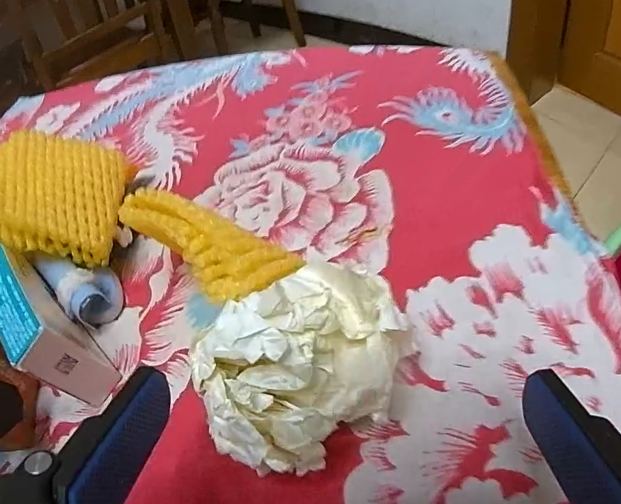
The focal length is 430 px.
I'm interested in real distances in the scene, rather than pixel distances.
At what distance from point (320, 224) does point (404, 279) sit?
0.05 metres

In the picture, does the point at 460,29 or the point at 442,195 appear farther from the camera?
the point at 460,29

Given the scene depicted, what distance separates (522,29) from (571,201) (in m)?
1.17

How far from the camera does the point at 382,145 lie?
0.25 m

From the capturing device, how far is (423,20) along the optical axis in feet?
4.33

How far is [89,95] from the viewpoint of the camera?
0.38 meters

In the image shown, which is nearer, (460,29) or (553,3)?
(553,3)

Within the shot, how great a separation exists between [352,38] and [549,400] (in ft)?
5.92

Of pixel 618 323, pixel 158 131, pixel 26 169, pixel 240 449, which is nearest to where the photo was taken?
pixel 240 449

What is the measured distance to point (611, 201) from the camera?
0.90 metres

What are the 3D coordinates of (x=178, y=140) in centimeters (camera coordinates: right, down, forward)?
(-9.5, -7.8, 28.4)

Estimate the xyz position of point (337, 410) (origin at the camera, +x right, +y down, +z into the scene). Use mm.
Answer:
(7, 45, 114)

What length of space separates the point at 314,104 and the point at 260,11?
6.524 ft

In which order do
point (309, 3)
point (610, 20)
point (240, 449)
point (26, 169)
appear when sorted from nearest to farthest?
1. point (240, 449)
2. point (26, 169)
3. point (610, 20)
4. point (309, 3)

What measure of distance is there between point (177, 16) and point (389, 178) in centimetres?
126.4

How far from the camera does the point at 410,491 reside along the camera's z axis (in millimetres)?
122

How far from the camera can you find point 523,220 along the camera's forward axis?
0.19m

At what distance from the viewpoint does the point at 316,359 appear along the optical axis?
0.11 m

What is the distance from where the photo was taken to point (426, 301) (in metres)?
0.17

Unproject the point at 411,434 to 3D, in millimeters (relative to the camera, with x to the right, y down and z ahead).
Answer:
(34, 64, 135)

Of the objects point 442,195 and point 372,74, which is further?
point 372,74

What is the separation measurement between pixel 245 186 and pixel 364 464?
0.16 meters

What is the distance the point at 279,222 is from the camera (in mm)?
214
